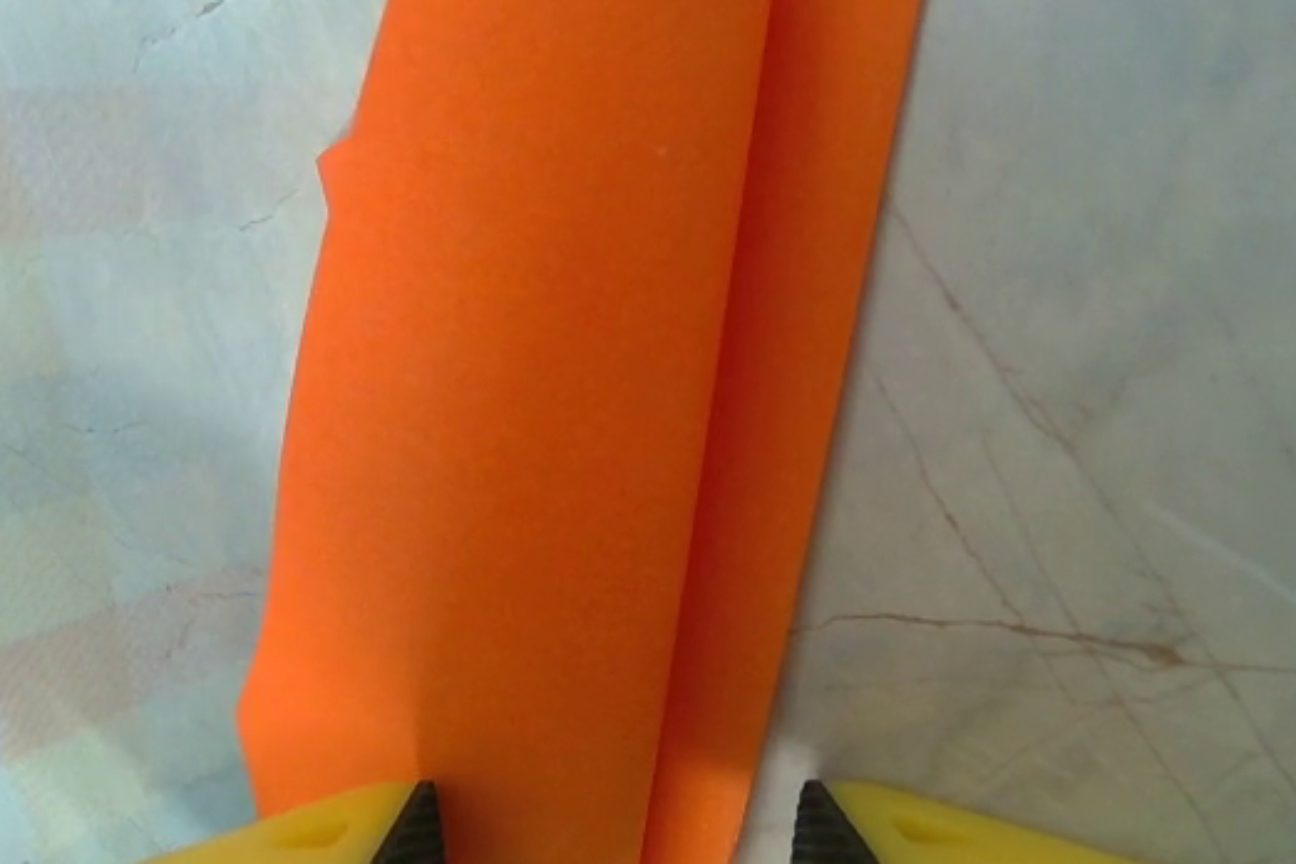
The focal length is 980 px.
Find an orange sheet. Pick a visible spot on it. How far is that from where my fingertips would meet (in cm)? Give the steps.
Where the fingertips would meet: pixel (622, 828), depth ≈ 9.3 cm
Orange sheet: pixel (604, 182), depth ≈ 7.2 cm
Ahead = object depth − fingertip depth = 7.2 − 9.3 = -2.1 cm
Right of the fingertips ≈ -0.2 cm
Down from the fingertips ≈ -5.6 cm
Straight-line distance = √(ahead² + right² + down²) = √((-2.1)² + (-0.2)² + (-5.6)²) = 6.0 cm
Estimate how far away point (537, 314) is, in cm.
7.6
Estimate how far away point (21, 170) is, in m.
0.18
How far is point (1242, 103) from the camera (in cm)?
5.6
